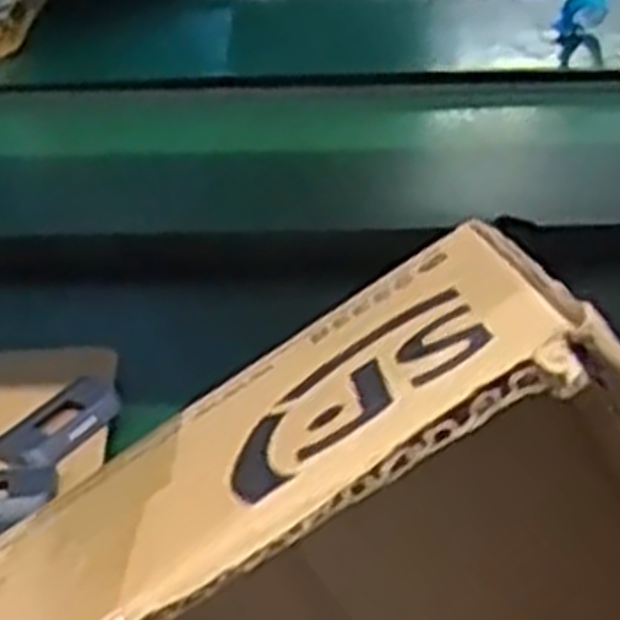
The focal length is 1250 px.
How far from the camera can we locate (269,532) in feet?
0.630

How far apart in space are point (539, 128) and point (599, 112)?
0.055 m

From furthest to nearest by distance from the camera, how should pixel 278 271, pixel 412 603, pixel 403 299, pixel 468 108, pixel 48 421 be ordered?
pixel 468 108 → pixel 278 271 → pixel 48 421 → pixel 412 603 → pixel 403 299

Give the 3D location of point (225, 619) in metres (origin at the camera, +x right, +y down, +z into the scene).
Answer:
(-0.020, 0.073, 0.293)

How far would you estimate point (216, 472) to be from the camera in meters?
0.225

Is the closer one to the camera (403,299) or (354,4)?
(403,299)

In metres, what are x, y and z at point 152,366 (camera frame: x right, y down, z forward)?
(-0.113, 0.041, 0.898)

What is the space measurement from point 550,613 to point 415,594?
3.2 cm

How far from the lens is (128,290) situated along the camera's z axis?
0.889 metres

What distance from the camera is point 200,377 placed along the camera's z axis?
88.7cm

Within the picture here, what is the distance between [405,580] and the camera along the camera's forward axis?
0.951ft

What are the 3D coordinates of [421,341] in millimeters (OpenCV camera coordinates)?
(20, 6, 225)

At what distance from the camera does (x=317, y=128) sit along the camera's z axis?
1.204 meters

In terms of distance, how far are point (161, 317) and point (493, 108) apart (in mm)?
418

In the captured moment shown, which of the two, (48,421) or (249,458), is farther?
(48,421)

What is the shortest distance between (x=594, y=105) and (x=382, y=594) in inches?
35.77

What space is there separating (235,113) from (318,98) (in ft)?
0.271

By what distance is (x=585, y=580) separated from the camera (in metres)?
0.288

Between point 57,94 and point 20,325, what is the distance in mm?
414

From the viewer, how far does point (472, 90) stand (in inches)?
45.21

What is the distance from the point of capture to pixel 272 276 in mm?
863

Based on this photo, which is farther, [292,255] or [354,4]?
[354,4]

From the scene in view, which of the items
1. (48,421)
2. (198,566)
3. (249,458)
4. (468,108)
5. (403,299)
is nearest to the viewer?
(198,566)
